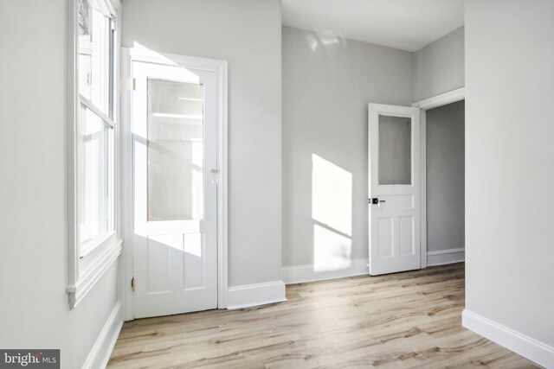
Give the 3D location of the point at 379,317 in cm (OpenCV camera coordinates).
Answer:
(87, 113, 244)

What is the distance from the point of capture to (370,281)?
132 inches

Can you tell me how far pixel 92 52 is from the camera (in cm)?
187

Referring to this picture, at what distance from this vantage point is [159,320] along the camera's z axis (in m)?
2.39

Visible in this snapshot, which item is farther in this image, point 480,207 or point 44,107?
point 480,207

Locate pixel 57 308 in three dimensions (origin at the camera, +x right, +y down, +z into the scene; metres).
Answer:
(-0.89, 0.50, 1.17)

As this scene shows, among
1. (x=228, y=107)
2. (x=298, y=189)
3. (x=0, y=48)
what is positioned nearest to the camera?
(x=0, y=48)

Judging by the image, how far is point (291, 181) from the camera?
328 centimetres

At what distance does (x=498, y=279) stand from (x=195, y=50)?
2997 mm

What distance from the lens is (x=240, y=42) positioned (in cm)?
266

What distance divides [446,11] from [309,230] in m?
2.74

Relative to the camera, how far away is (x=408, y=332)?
219cm

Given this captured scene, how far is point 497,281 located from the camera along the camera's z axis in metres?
2.07

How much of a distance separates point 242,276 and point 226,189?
0.83 meters

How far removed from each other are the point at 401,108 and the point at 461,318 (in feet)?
8.00

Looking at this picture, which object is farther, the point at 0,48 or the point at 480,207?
the point at 480,207

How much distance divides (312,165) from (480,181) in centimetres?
165

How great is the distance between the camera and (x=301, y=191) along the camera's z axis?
131 inches

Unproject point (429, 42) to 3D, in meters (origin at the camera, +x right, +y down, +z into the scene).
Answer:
(1.94, -1.80, 3.66)

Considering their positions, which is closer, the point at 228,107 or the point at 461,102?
the point at 228,107

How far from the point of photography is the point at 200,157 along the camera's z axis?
2.57m

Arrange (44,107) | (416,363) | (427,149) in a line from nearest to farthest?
1. (44,107)
2. (416,363)
3. (427,149)

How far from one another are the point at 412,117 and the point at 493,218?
2.00m
